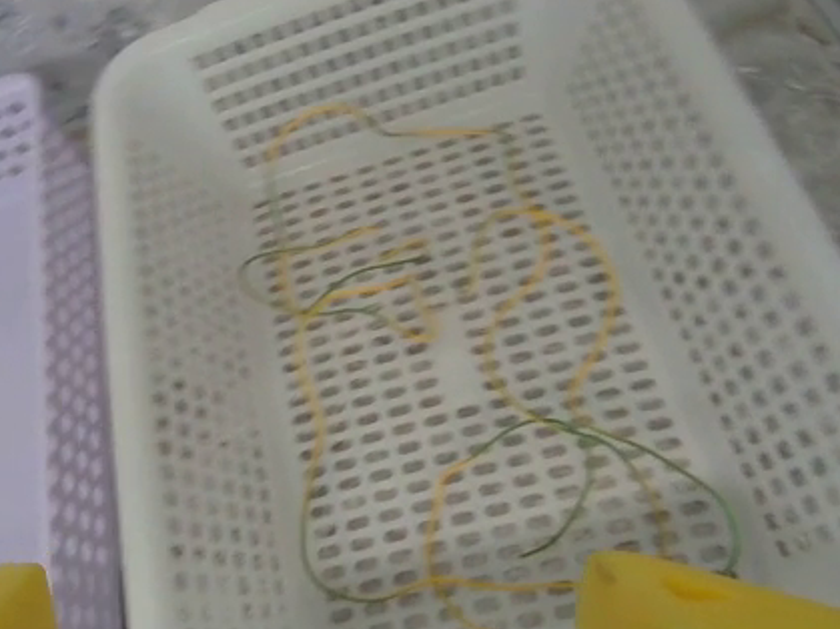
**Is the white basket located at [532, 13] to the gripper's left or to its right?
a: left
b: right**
b

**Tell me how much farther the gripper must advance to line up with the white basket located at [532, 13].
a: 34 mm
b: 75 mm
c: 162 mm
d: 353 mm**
d

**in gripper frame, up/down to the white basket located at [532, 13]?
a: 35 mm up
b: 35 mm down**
a

